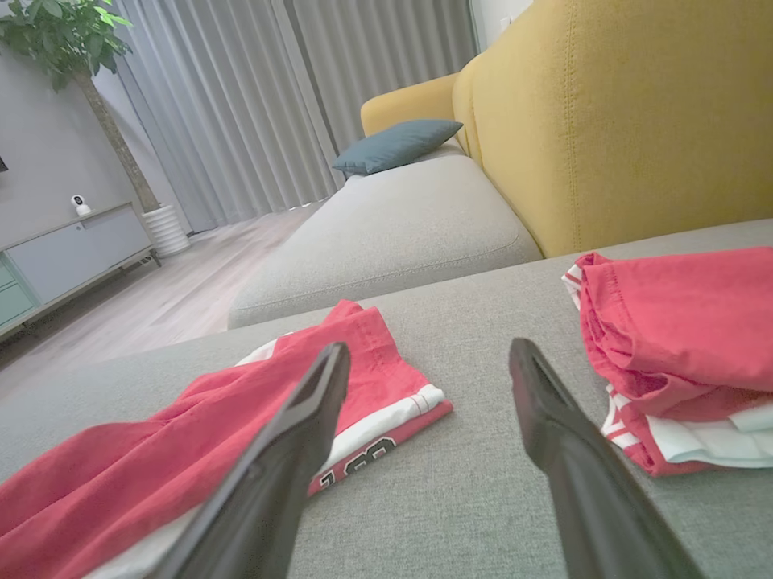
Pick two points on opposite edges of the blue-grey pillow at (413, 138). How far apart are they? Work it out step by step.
True size ≈ 55.2 cm
Opposite edges: (341, 170), (455, 121)
Size in pixels = √((455 − 341)² + (170 − 121)²) = 124 px
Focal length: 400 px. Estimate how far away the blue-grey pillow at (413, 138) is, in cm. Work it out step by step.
Depth = focal length × true size ÷ size in pixels = 400 × 55.2 ÷ 124 = 178.1 cm
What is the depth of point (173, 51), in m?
3.191
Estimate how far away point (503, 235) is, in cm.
66.1
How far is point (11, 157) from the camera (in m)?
2.246
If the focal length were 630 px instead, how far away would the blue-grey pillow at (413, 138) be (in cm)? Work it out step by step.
Depth = focal length × true size ÷ size in pixels = 630 × 55.2 ÷ 124 = 280.5 cm
